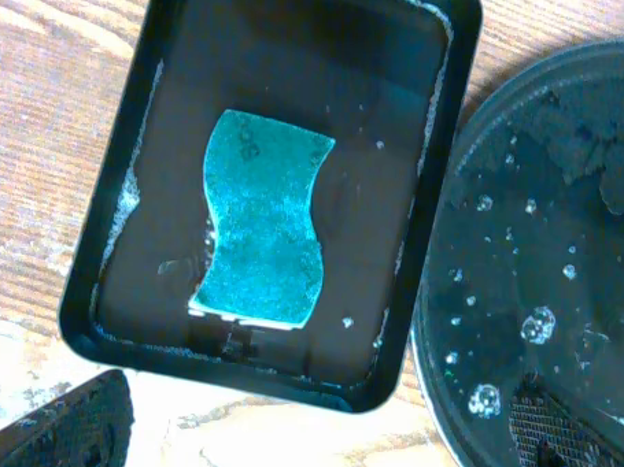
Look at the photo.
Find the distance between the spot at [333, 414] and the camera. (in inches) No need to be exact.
It's roughly 11 in from the lens.
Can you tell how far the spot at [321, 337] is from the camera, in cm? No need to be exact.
Somewhere near 29 cm.
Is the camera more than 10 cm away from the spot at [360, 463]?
yes
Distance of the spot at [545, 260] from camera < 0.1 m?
no
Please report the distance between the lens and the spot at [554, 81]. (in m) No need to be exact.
Roughly 0.31 m from the viewpoint.
